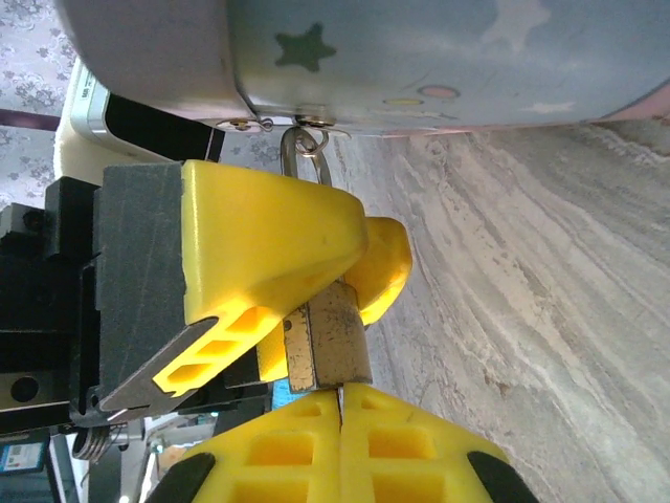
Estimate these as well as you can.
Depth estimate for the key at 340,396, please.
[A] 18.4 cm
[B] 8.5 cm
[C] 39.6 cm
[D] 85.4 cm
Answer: B
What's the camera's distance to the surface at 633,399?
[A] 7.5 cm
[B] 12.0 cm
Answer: A
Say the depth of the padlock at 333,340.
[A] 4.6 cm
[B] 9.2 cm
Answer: B
